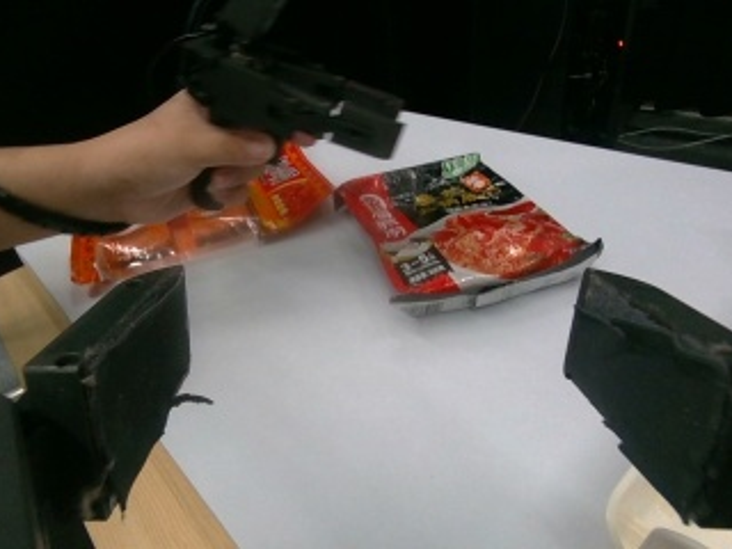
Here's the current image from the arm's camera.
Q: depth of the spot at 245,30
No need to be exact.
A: About 0.27 m.
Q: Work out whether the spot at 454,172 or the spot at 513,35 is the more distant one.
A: It's the spot at 513,35.
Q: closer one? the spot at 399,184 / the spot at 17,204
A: Should be the spot at 17,204.
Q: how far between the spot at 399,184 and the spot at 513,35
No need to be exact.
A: I get 1.22 m.
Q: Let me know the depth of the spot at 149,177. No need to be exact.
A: Approximately 0.30 m.
